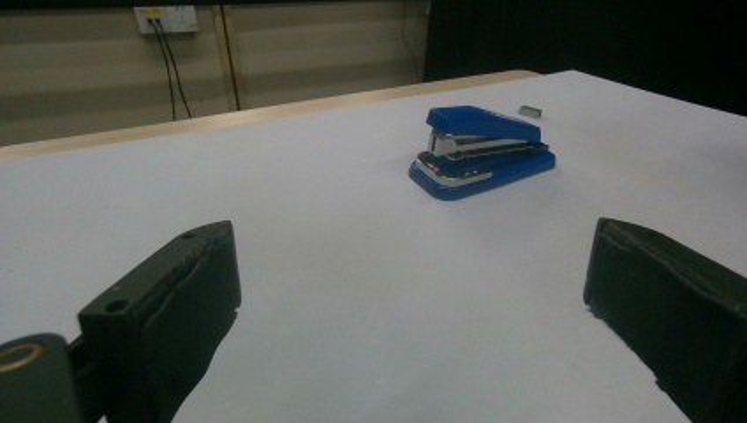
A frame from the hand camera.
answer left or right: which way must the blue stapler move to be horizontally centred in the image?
left
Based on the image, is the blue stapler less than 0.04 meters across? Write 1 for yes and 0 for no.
0
